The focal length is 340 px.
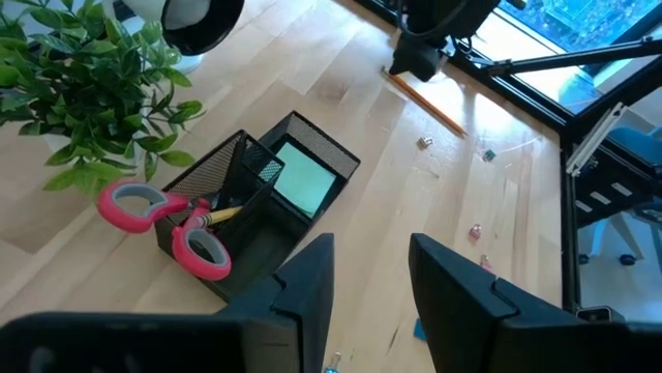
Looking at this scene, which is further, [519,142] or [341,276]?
[519,142]

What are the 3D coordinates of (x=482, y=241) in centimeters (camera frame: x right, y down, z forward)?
(21.8, 7.5, 48.9)

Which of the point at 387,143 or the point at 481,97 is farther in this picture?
the point at 481,97

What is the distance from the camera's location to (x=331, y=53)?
578mm

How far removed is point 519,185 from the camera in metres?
0.586

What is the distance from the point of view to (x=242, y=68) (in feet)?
1.589

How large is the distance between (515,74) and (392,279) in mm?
588

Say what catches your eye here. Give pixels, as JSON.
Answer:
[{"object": "pencil", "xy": [220, 216]}]

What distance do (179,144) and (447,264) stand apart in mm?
381

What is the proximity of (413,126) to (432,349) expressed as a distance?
50.9cm

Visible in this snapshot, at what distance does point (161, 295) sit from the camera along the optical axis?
0.309 m

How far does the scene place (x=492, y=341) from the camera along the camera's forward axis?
5.5 centimetres

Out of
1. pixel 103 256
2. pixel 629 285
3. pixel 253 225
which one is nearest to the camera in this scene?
pixel 103 256

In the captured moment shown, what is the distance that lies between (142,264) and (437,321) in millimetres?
316

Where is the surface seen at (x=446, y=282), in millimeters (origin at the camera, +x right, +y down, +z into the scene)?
(25, 20, 73)

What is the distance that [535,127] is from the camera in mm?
707

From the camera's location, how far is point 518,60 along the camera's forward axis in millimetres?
675

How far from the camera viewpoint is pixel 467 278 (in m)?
0.071
